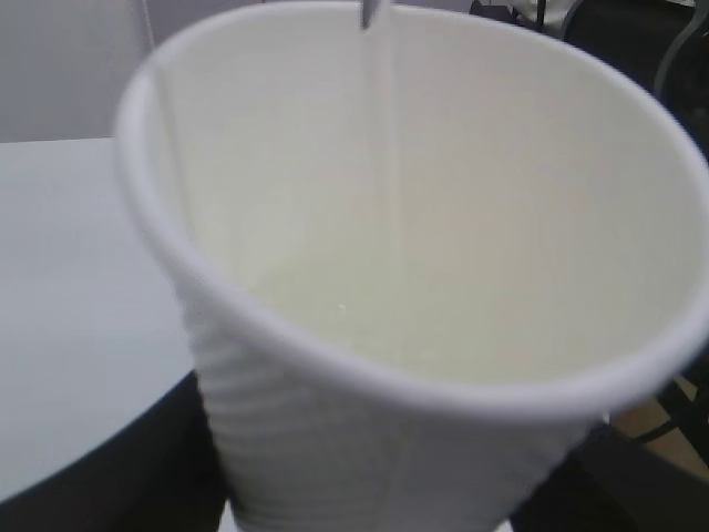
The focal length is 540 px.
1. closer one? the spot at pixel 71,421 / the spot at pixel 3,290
The spot at pixel 71,421.
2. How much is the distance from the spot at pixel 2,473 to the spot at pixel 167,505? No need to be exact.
10 inches.
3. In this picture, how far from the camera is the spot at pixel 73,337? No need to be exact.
14 inches.
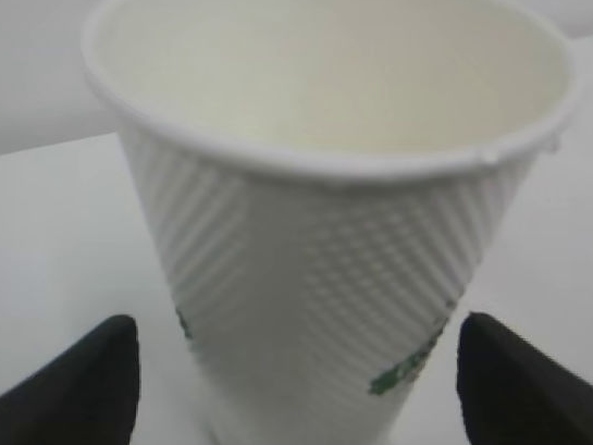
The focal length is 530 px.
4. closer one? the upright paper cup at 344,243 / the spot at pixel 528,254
The upright paper cup at 344,243.
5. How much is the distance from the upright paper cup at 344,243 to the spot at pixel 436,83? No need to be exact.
3 inches.
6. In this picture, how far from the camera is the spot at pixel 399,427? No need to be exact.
7 inches.
